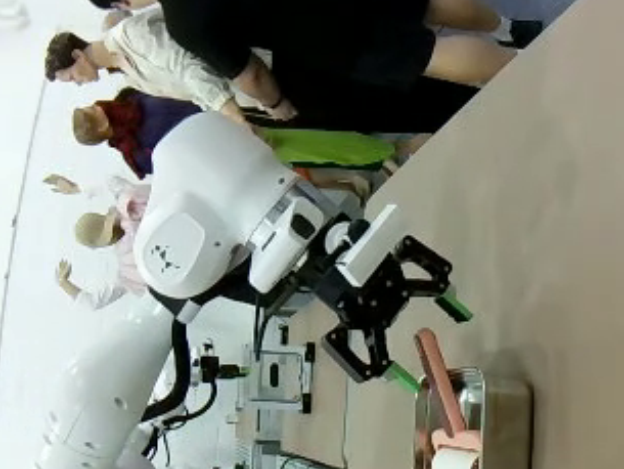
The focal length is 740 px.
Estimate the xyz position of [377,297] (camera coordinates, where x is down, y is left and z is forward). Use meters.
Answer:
(0.058, -0.060, 0.684)

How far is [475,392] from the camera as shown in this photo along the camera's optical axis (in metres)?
0.668

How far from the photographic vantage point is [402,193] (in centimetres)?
114.5

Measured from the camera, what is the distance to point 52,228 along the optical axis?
4.836 metres

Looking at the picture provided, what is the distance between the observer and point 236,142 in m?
0.693

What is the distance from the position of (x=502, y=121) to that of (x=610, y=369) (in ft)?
1.189

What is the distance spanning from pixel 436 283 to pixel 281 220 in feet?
0.558

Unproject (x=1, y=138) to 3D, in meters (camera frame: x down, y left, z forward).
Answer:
(-0.702, 2.172, 4.872)

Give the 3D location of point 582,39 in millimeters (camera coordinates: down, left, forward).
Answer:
(-189, -248, 654)

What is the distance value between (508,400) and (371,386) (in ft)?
1.827

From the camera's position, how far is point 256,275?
654mm

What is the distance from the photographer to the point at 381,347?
694 mm

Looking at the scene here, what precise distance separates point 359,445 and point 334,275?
24.04 inches

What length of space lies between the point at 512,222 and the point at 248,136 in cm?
28.1

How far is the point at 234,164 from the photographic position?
68.4 cm

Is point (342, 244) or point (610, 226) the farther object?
point (342, 244)

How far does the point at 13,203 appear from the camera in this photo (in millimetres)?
4798

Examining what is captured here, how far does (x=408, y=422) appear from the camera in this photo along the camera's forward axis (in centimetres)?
96.7

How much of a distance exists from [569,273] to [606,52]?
0.659 feet
